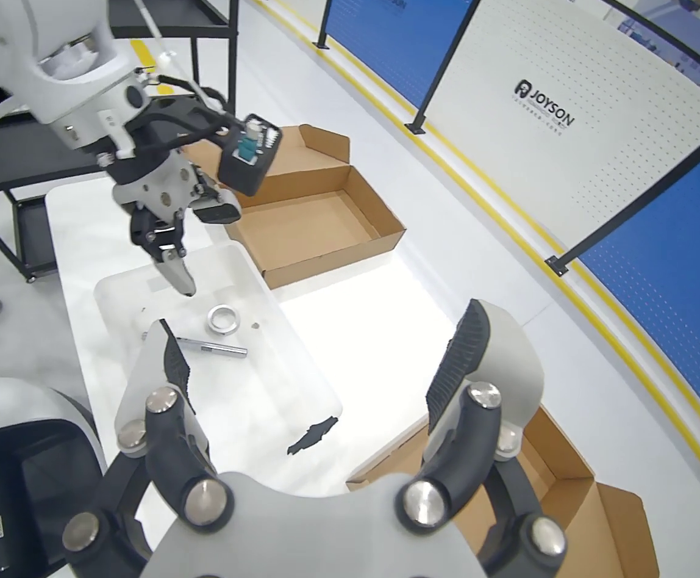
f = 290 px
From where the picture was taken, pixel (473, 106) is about 194 cm away.
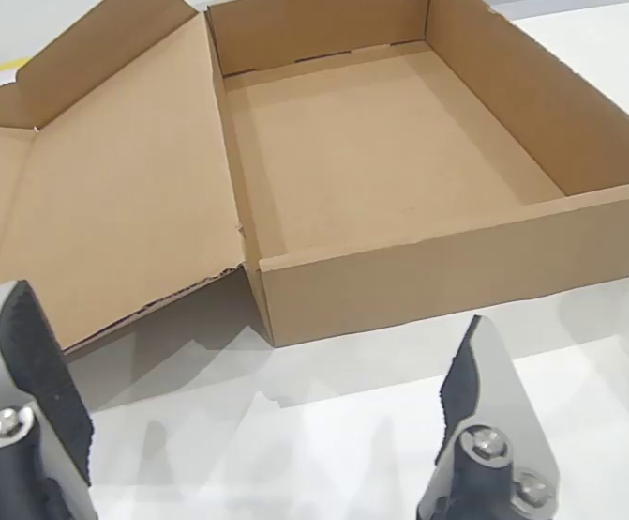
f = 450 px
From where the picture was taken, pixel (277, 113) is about 40 cm away.
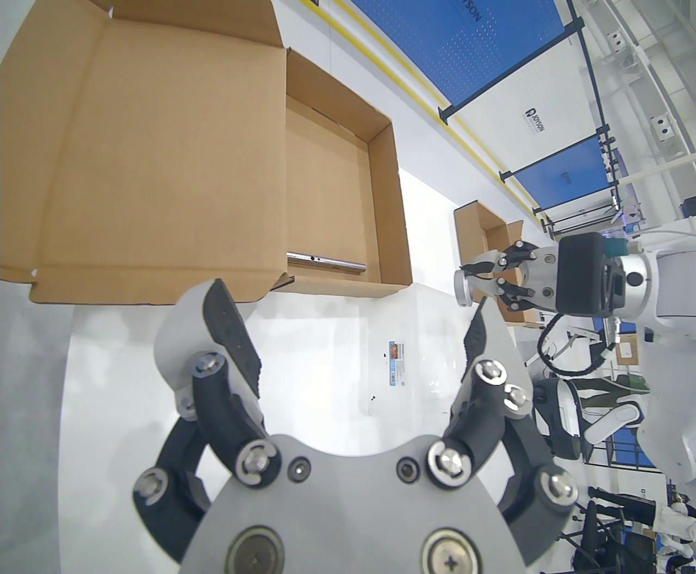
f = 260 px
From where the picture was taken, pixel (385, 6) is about 171 cm away.
